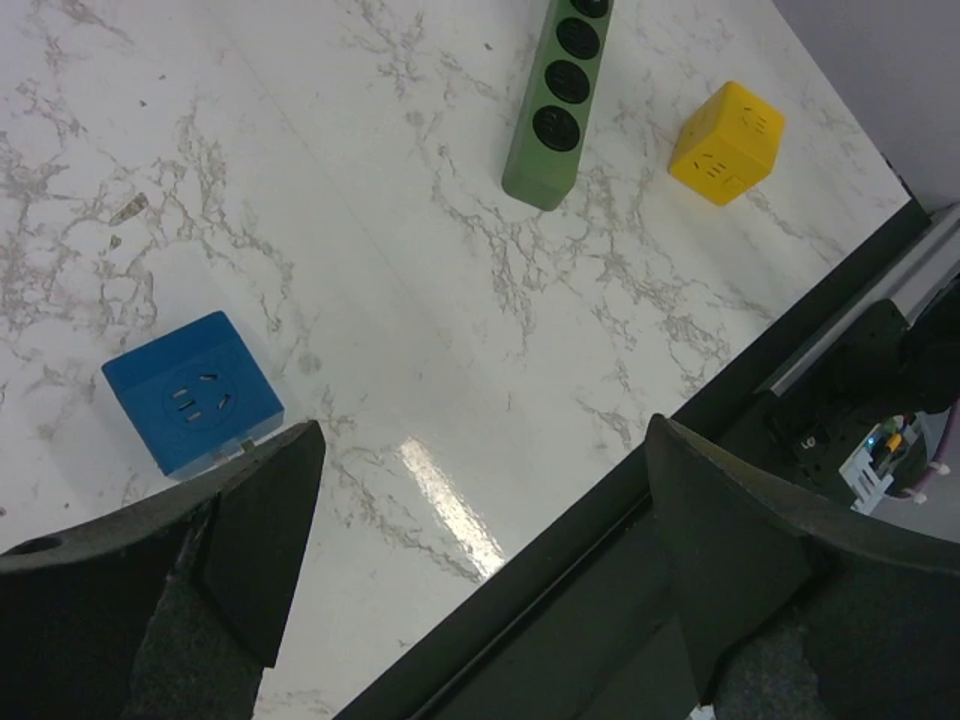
Q1. Quick one: fingertip distance to the green power strip? Tell me briefly.
A1. Estimated at 340 millimetres.

Q2. Relative to the gripper, is the blue cube plug on the left?
A2. Yes

Q3. Where along the depth axis is the blue cube plug, counting from the camera? Tell me briefly.
A3. 269 millimetres or so.

